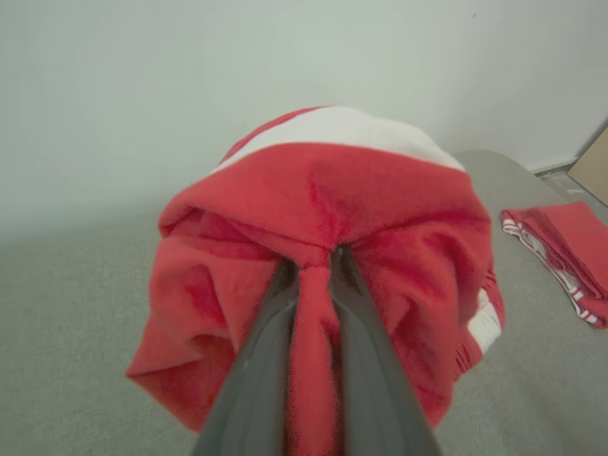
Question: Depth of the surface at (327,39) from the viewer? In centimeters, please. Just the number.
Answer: 45.6

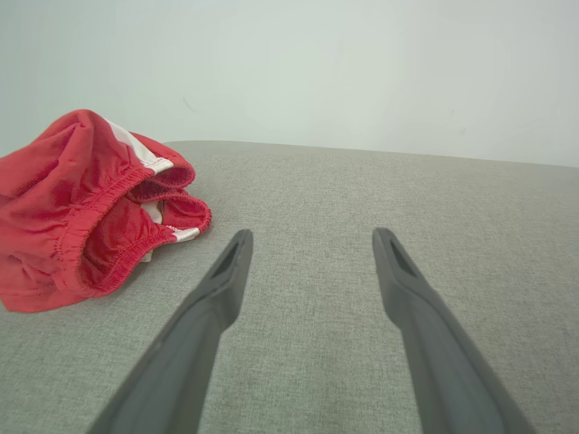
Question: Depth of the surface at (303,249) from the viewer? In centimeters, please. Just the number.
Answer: 24.9

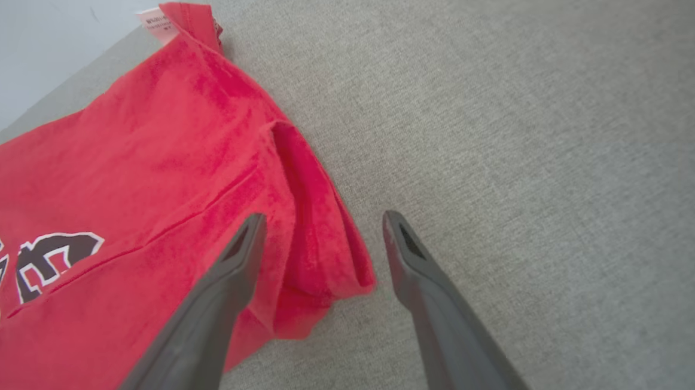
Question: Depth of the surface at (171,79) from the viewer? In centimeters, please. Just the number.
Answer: 20.4

